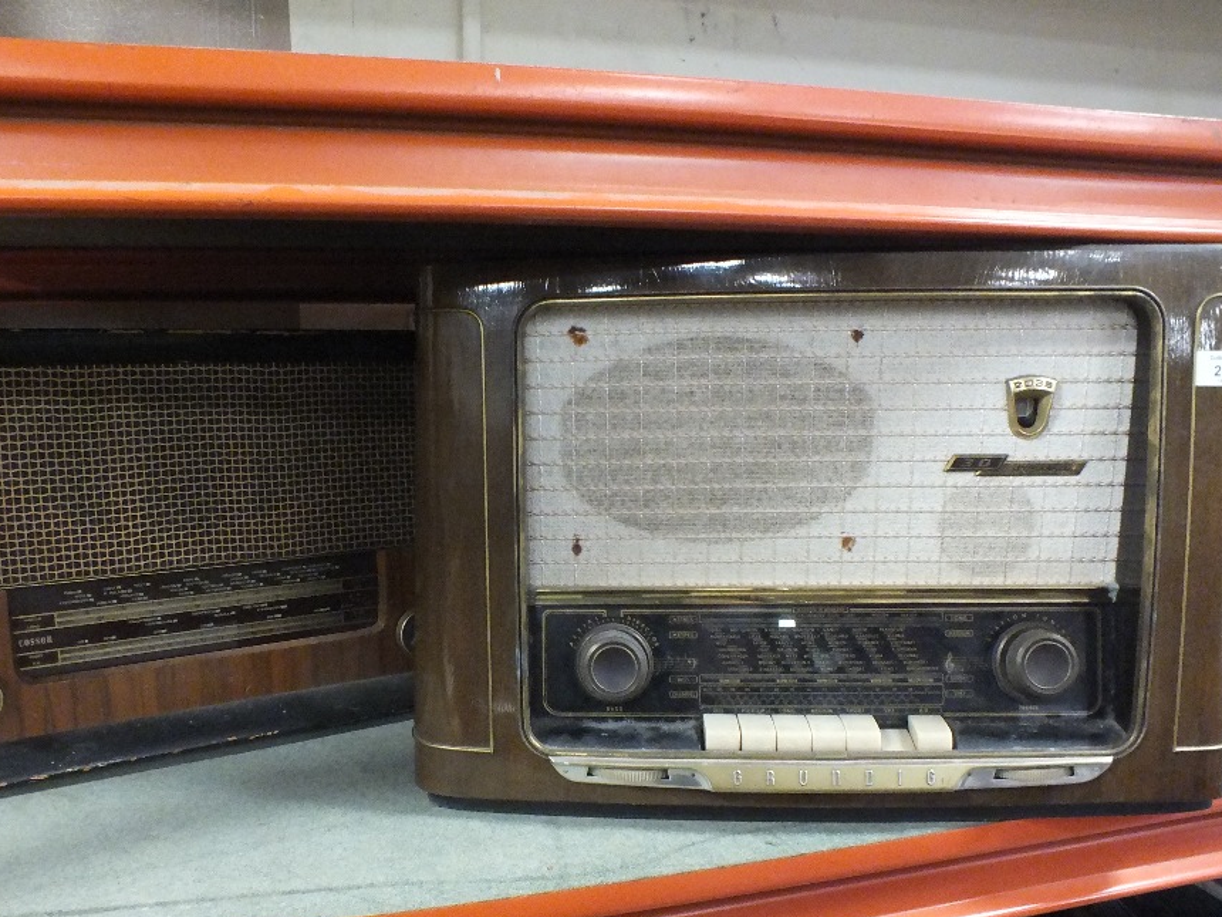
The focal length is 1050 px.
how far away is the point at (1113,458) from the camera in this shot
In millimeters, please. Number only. 750
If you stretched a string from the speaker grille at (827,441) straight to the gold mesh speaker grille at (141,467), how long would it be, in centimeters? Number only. 52.5
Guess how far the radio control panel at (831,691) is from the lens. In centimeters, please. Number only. 76.8
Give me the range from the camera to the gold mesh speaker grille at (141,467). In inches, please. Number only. 32.3
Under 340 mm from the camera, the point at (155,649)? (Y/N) N
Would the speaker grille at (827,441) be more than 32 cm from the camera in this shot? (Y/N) Y
